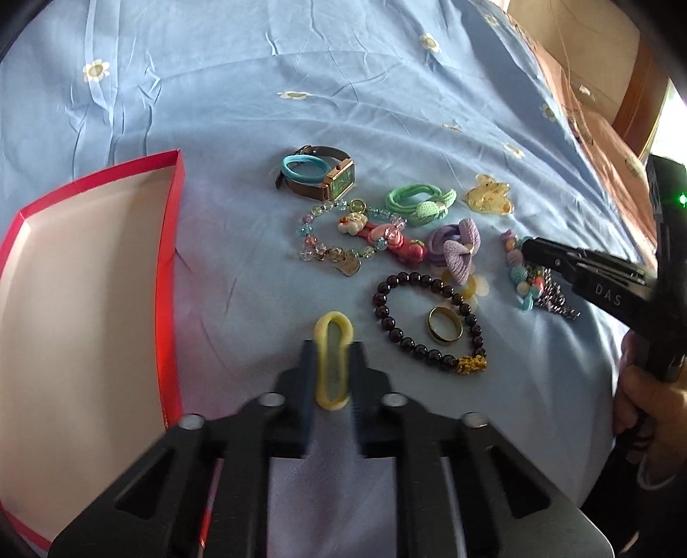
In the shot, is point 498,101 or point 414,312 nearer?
point 414,312

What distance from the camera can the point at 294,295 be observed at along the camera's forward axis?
0.465 feet

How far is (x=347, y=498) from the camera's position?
84 mm

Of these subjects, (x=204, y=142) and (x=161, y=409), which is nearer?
(x=161, y=409)

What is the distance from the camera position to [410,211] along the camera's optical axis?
0.573 ft

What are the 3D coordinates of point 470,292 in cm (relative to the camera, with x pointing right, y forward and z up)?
(8.8, 15.2, -0.7)

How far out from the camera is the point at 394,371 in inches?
4.75

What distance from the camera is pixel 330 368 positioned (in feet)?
0.391

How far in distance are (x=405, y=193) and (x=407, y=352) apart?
0.394 feet

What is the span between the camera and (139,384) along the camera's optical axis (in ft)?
0.332

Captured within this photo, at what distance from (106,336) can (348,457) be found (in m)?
0.145

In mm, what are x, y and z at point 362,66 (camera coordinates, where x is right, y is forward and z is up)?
(50, 324, 351)

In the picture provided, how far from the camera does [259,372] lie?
0.115 m

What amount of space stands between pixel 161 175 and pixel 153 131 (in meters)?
0.112

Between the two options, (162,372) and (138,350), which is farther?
(138,350)

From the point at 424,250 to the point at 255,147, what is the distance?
0.565 ft

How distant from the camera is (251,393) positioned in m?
0.109
